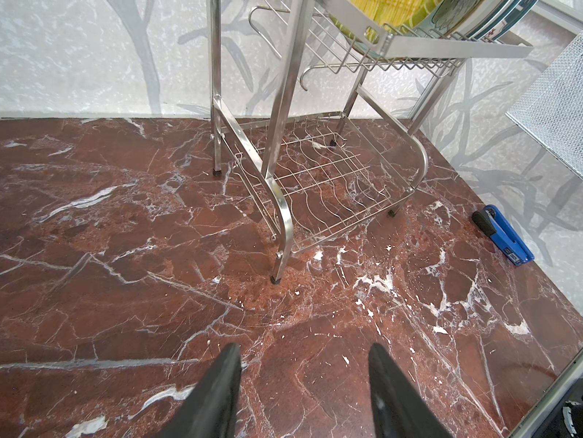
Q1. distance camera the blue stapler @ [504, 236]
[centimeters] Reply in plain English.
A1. The depth of the blue stapler @ [504, 236] is 56.2 centimetres.

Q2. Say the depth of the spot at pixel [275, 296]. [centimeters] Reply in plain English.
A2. The distance between the camera and the spot at pixel [275, 296] comes out to 38.0 centimetres.

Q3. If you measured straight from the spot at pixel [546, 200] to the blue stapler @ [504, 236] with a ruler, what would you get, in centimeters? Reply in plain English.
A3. distance from the spot at pixel [546, 200] to the blue stapler @ [504, 236] is roughly 15.9 centimetres

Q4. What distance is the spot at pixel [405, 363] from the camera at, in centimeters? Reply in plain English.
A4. Measured from the camera, the spot at pixel [405, 363] is 36.8 centimetres away.

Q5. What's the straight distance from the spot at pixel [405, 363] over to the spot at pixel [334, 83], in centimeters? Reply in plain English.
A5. The 3D distance between the spot at pixel [405, 363] and the spot at pixel [334, 83] comes to 63.6 centimetres.

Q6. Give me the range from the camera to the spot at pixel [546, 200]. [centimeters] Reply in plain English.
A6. From the viewpoint of this photo, the spot at pixel [546, 200] is 58.4 centimetres away.

